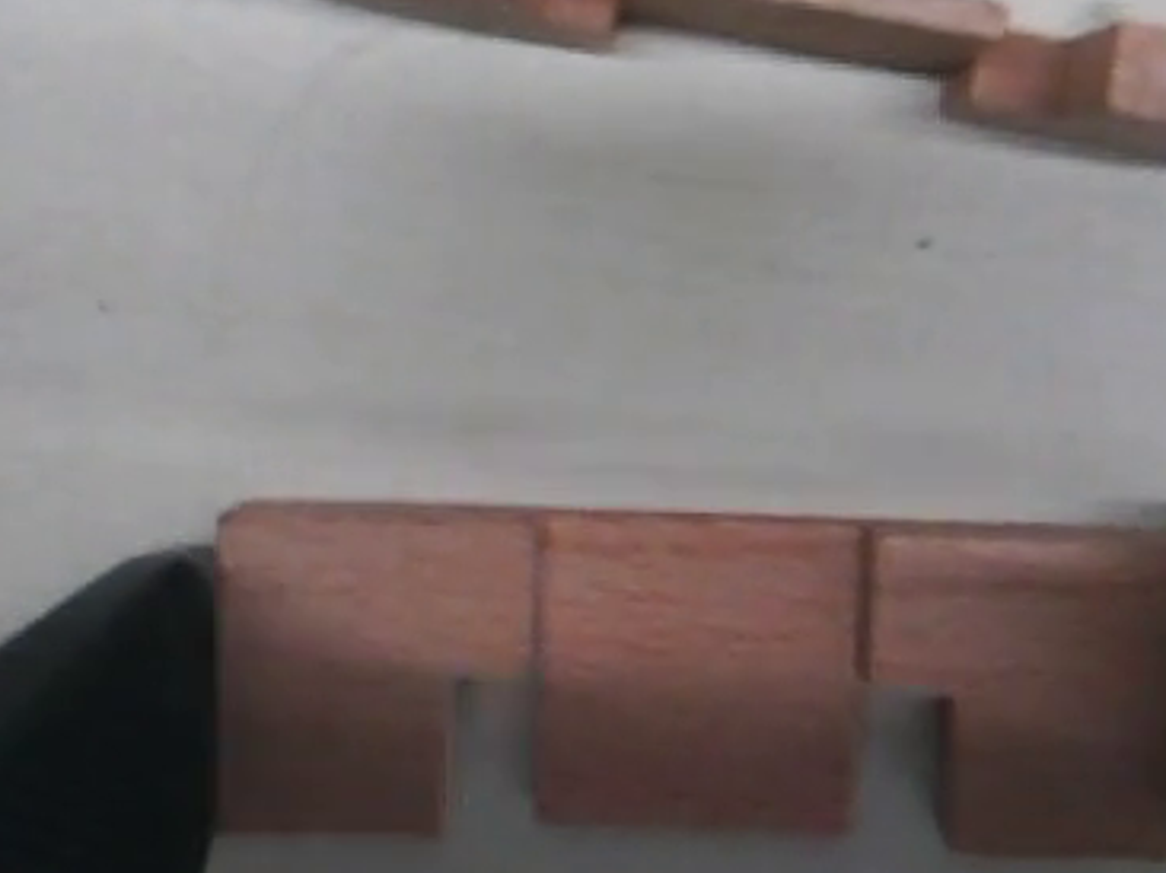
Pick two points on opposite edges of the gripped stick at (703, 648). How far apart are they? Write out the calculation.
True size ≈ 2.4 cm
Endpoints: (698, 826), (708, 514)
Size in the image = √((708 − 698)² + (826 − 514)²) = 312 px
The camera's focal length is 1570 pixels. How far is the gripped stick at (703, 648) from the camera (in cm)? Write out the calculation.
Distance = focal length × true size ÷ size in the image = 1570 × 2.4 ÷ 312 = 12.1 cm
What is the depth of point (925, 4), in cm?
10.3
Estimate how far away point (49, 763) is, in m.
0.092
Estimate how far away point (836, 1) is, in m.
0.103
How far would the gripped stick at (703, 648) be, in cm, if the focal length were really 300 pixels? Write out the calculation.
Distance = focal length × true size ÷ size in the image = 300 × 2.4 ÷ 312 = 2.3 cm
